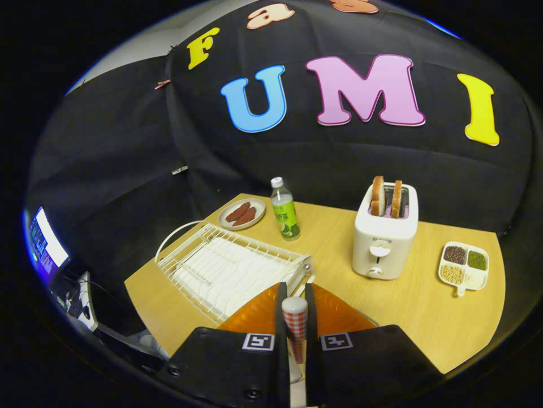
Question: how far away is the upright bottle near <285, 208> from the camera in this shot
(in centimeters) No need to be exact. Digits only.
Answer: 47

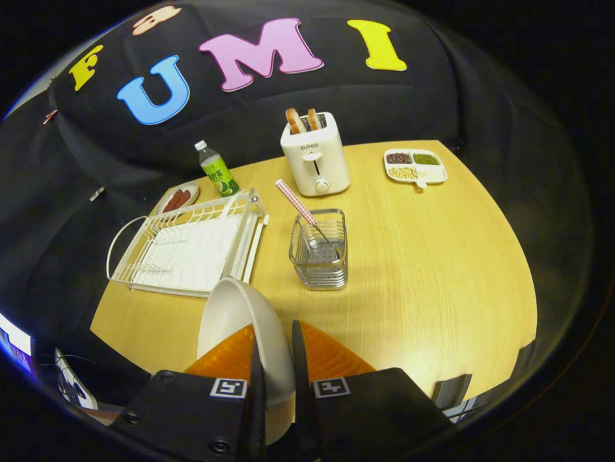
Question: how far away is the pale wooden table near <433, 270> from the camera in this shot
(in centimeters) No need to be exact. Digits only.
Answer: 28

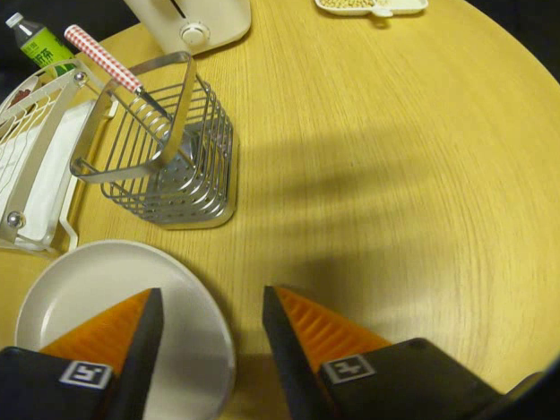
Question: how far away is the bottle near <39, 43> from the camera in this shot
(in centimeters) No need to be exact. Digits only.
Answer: 26

